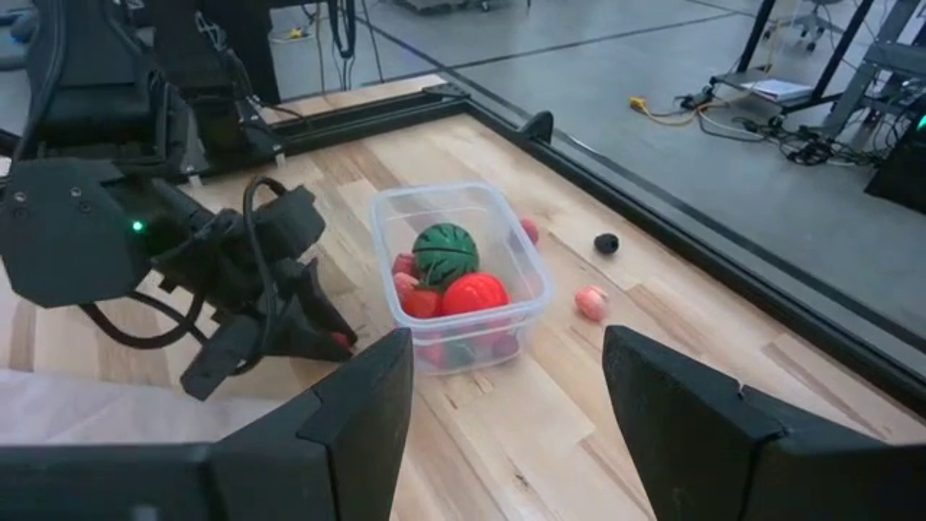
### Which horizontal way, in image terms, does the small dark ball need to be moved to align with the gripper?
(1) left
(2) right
1

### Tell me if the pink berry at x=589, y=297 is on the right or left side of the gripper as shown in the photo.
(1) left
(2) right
2

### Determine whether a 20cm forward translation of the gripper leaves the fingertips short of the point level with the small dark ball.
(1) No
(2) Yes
2

